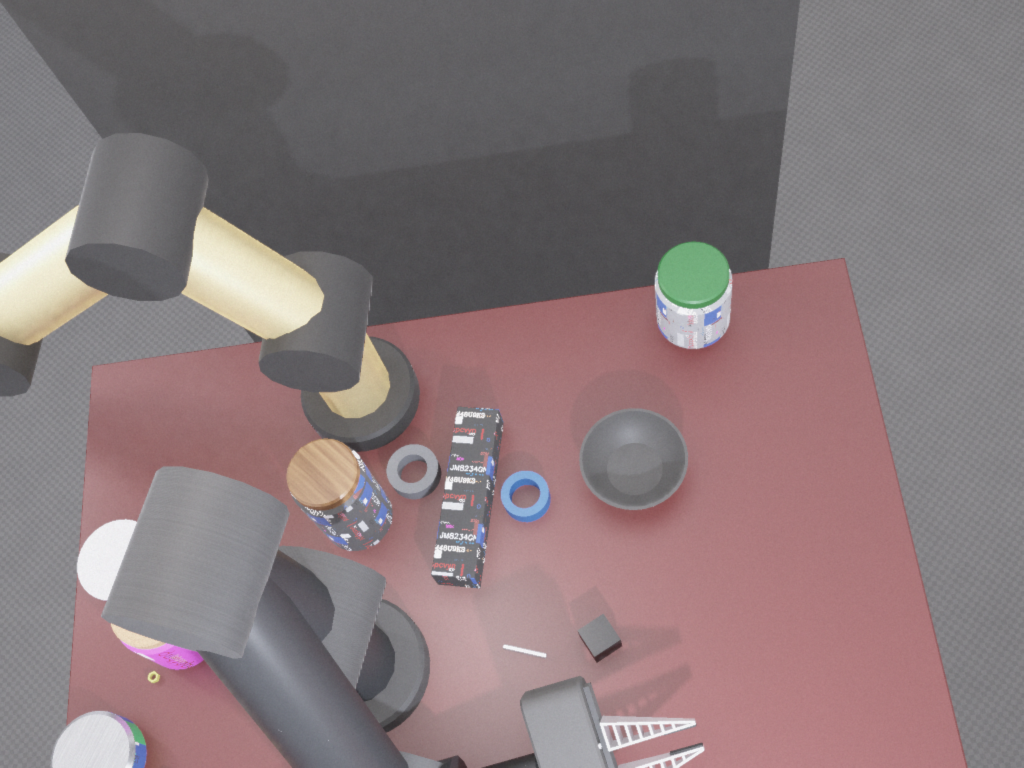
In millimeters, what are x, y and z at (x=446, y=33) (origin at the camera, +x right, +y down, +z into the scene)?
(-77, -410, 1384)

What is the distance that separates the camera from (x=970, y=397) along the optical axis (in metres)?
2.079

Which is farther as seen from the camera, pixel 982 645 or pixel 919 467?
pixel 919 467

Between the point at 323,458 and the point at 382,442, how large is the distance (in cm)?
14.6

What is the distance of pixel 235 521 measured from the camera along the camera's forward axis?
0.825m

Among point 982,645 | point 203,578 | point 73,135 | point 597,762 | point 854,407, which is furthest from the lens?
point 73,135

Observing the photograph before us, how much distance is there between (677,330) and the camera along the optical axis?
122.9cm

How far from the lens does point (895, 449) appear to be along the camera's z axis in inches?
81.06

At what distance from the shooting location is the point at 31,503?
2.246 metres

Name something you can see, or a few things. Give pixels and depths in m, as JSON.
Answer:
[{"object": "box", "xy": [468, 498], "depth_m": 1.187}]

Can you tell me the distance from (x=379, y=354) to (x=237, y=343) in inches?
44.55

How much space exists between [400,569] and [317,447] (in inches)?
6.73

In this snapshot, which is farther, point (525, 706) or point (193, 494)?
point (525, 706)

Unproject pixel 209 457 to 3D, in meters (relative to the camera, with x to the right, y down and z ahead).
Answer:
(-0.330, 0.080, 1.289)

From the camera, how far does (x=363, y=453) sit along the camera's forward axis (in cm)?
126.5

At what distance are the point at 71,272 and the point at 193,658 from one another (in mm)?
422

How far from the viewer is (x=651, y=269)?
192.0 centimetres

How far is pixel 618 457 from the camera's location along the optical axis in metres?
1.220
